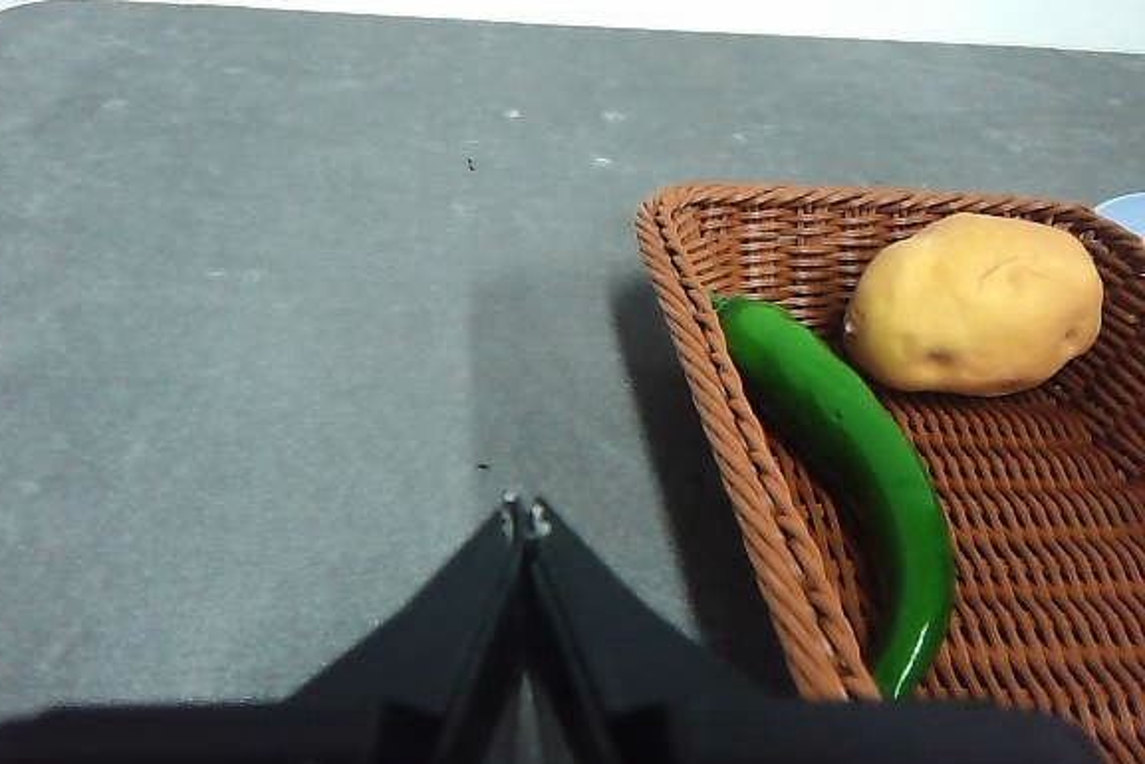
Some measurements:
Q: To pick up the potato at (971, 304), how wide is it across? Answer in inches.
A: It measures about 3.3 in.
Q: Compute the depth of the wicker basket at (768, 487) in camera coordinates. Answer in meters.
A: 0.214 m from the camera.
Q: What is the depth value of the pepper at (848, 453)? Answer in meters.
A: 0.276 m.
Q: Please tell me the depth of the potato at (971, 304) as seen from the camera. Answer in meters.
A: It's about 0.298 m away.
